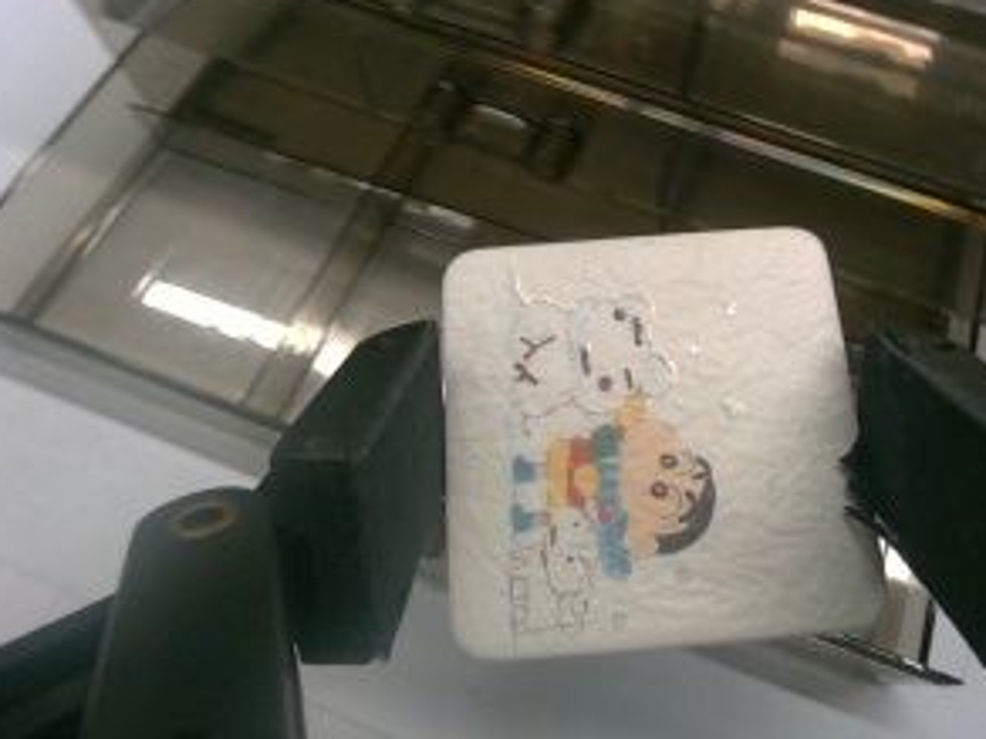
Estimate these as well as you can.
Can I get the width of the cartoon tile located at (650, 379)?
Answer:
4.7 centimeters
